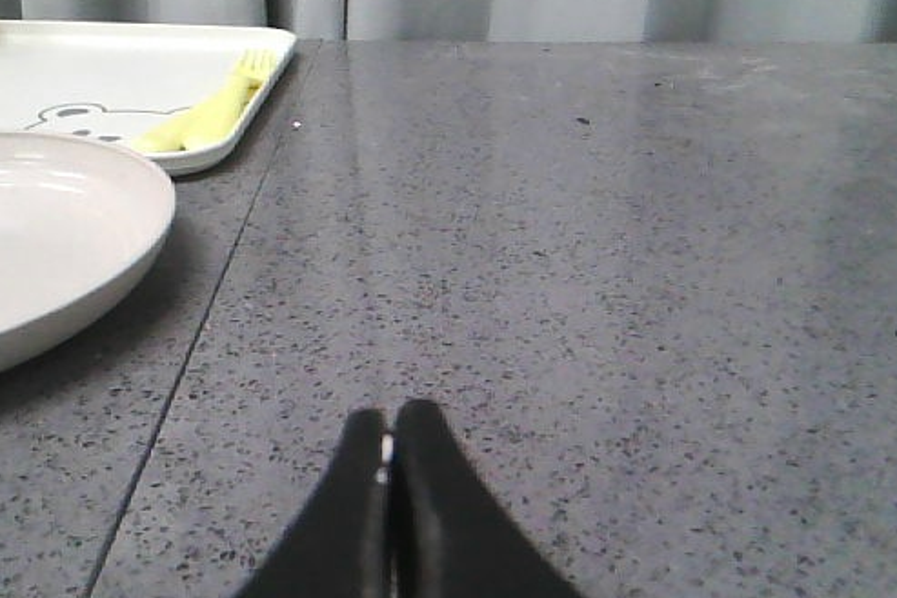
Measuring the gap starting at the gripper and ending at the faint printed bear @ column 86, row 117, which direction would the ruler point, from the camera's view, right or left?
Left

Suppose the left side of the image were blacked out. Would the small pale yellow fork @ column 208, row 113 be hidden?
Yes

